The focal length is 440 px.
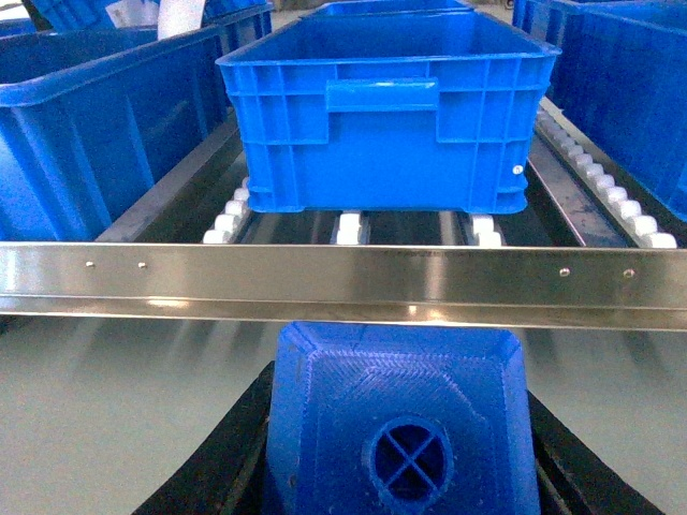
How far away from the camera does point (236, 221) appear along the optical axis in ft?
1.717

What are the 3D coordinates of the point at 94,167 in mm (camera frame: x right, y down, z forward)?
(-275, -107, 457)

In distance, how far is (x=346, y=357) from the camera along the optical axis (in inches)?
2.66

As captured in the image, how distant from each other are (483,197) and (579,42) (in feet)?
1.467

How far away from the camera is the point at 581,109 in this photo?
0.702 meters

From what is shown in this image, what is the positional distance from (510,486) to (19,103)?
454 mm

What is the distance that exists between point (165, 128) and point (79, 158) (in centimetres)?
18.8

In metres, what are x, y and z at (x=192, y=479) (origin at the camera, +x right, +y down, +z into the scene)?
(-0.023, 0.030, 0.061)

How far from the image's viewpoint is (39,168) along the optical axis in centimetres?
40.2

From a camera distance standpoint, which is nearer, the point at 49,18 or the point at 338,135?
the point at 338,135

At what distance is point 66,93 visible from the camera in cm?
40.5

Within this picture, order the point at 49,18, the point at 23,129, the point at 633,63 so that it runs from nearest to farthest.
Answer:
the point at 23,129 < the point at 633,63 < the point at 49,18

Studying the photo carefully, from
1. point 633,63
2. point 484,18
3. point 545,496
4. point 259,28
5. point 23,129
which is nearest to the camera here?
point 545,496

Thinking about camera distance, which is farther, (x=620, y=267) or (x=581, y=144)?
(x=581, y=144)

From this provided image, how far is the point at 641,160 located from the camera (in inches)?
20.75

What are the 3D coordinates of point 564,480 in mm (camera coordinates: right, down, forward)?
(30, 31, 62)

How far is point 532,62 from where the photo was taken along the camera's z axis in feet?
1.262

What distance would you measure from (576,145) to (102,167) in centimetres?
66.0

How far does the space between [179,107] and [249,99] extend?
0.887ft

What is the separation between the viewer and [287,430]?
6.7 cm

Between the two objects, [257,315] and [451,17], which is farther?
[451,17]

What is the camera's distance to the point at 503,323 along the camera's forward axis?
44.6 centimetres
